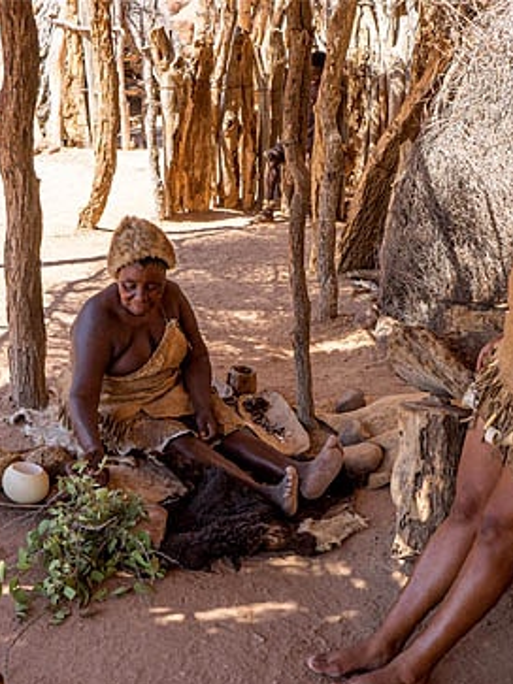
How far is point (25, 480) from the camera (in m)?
3.234
